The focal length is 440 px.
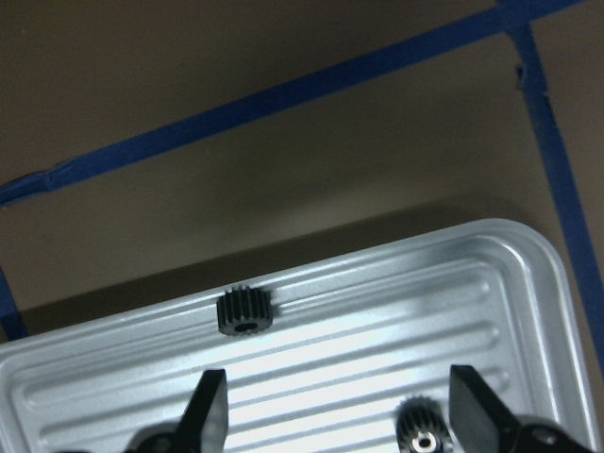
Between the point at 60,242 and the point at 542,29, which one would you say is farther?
the point at 60,242

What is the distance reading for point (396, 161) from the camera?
0.180m

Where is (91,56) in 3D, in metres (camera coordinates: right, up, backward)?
(-0.089, 0.072, -0.184)

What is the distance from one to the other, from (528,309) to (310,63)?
13.3cm

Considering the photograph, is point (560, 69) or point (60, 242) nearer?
point (560, 69)

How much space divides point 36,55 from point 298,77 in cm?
11.2

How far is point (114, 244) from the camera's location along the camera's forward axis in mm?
192

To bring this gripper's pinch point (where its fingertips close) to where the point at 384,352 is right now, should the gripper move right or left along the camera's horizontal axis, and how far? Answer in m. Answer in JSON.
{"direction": "right", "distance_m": 0.021}

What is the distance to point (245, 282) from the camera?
17.6cm

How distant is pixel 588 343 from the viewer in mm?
182

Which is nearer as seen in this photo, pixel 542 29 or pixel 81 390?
pixel 542 29

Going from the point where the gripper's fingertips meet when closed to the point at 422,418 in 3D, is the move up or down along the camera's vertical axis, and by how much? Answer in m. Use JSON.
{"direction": "down", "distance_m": 0.020}

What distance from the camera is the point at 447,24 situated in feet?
0.565

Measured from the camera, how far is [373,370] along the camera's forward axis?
18.2 cm

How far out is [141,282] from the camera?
19.2 cm

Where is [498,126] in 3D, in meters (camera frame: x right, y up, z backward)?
(0.078, 0.041, -0.175)

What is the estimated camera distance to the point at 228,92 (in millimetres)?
181

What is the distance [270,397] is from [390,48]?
152 millimetres

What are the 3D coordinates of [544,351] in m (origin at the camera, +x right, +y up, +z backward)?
(0.098, -0.050, -0.177)

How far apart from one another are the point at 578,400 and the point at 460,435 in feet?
0.228

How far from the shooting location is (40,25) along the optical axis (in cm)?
18.4

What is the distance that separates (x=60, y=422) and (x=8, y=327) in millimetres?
49

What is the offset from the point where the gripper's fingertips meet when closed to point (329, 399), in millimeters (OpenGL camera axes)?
(-1, -15, -24)

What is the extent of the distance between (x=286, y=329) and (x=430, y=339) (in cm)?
5.9

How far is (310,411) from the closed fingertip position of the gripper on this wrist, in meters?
0.034
